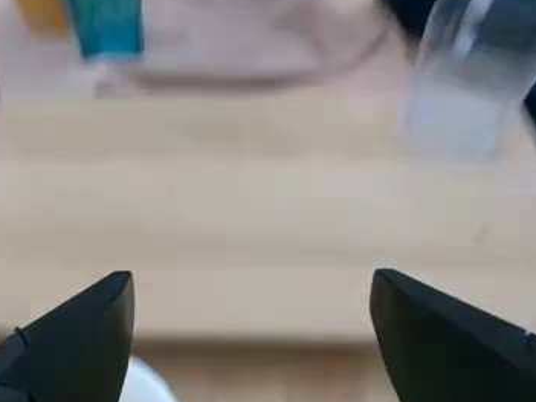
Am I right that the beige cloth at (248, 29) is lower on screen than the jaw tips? No.
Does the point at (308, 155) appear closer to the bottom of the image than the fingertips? No.
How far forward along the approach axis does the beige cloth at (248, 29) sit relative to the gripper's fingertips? The beige cloth at (248, 29) is 16.6 inches ahead.
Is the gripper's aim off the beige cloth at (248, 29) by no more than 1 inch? No.
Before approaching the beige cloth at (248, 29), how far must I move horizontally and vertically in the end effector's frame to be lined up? It's 1.3 inches right and 1.9 inches up.
